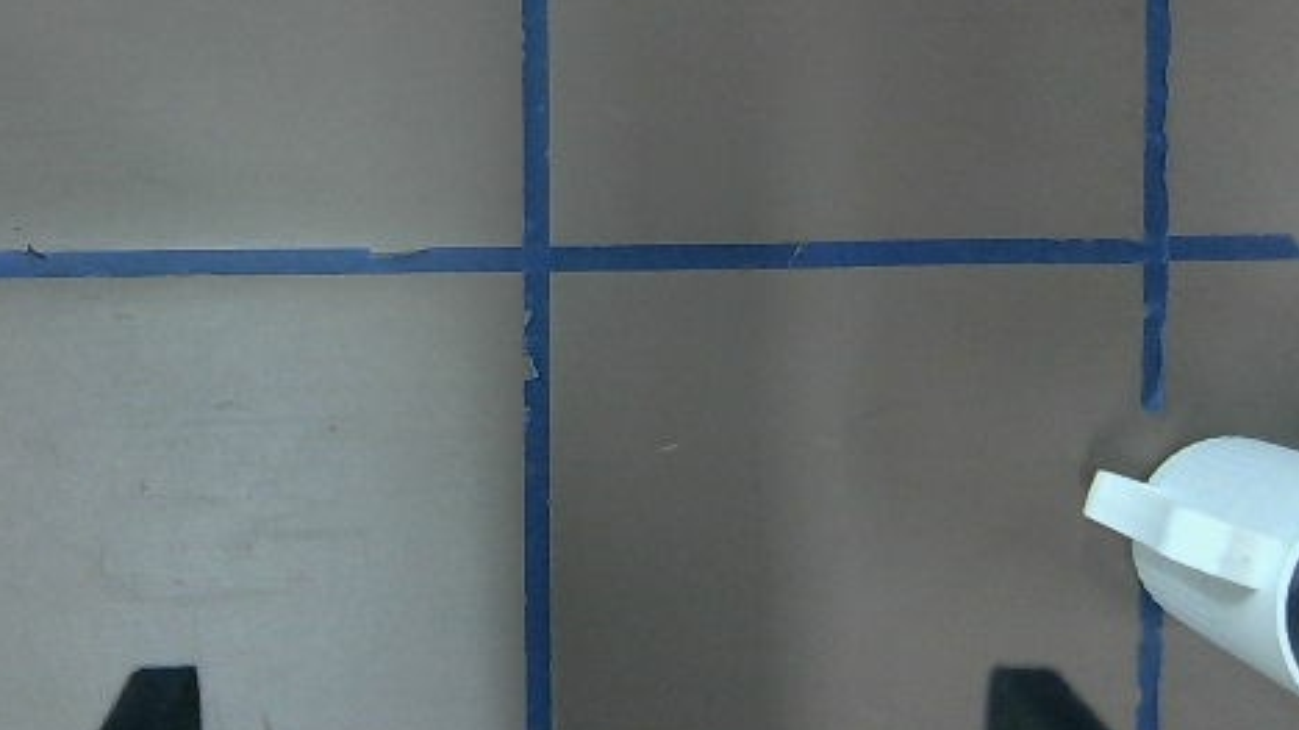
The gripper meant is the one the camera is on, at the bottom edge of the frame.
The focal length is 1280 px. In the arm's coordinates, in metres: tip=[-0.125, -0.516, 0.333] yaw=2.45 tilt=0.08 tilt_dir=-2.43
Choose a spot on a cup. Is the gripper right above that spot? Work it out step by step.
Cup: at (1244, 531)
Where the gripper would land: (506, 365)
Error right in the image: about 0.236 m
Error up in the image: about -0.047 m
Image right, in the arm's axes = (cos(yaw), sin(yaw)) = (cos(2.45), sin(2.45)) = (-0.770, 0.638)
Image up, in the arm's axes = (-sin(yaw), cos(yaw)) = (-0.638, -0.770)
Move = error right * image right + error up * image up = 0.236 * (-0.770, 0.638) + (-0.047) * (-0.638, -0.770) = (-0.152, 0.187) m
New position = tip + move = (-0.125, -0.516) + (-0.152, 0.187) = (-0.277, -0.329) m
Distance to move = sqrt((-0.152)^2 + 0.187^2) = 0.241 m
Lined up (within 0.02 m)? 0.241 >= 0.02, so no
